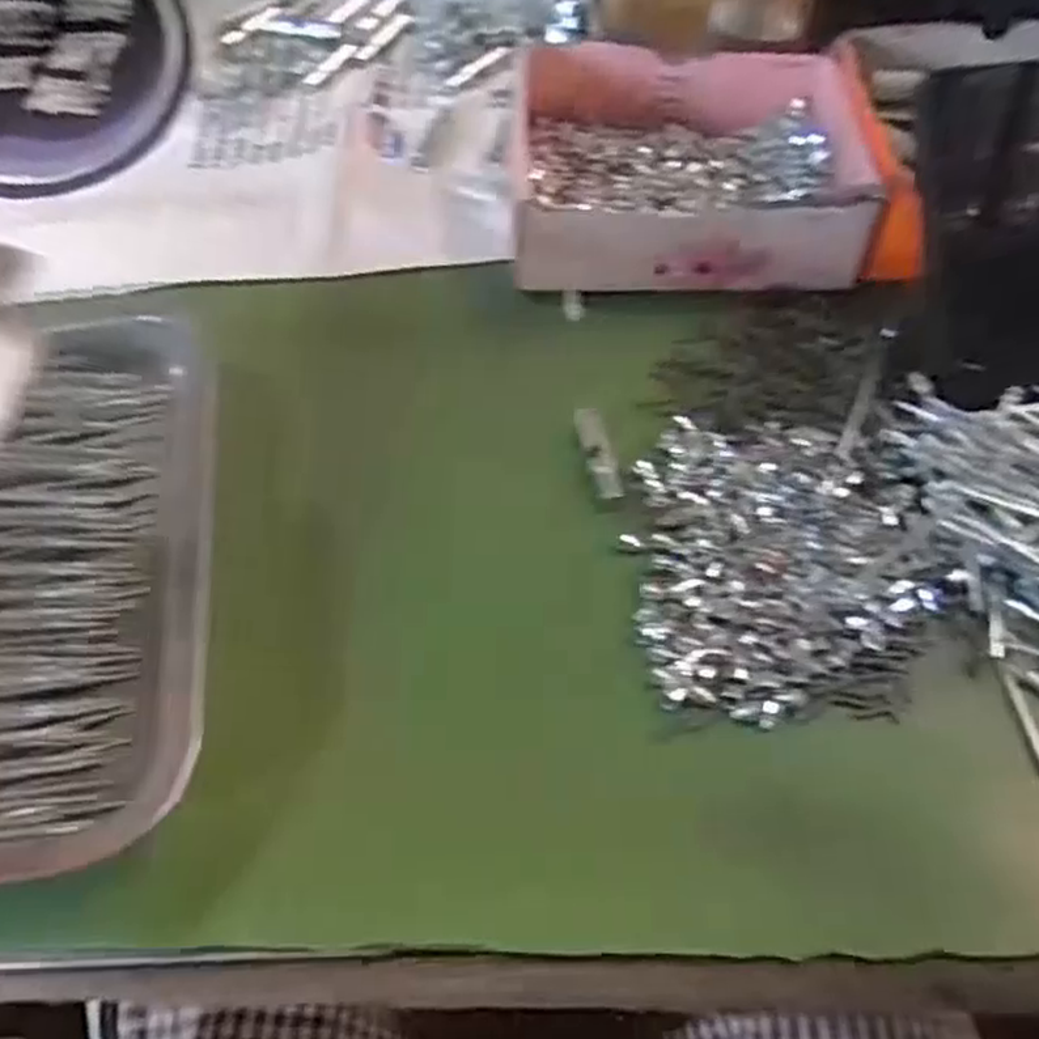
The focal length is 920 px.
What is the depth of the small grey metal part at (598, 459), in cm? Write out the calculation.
Edges: (582, 408), (615, 499)
Real span ≈ 4.4 cm
Span in the image = √((615 − 582)² + (499 − 408)²) = 97 px
Depth = focal length × real span ÷ span in the image = 920 × 4.4 ÷ 97 = 41.7 cm
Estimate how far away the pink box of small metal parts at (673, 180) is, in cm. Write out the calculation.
Edges: (513, 176), (880, 176)
Real span ≈ 19.3 cm
Span in the image = 880 − 513 = 367 px
Depth = focal length × real span ÷ span in the image = 920 × 19.3 ÷ 367 = 48.4 cm
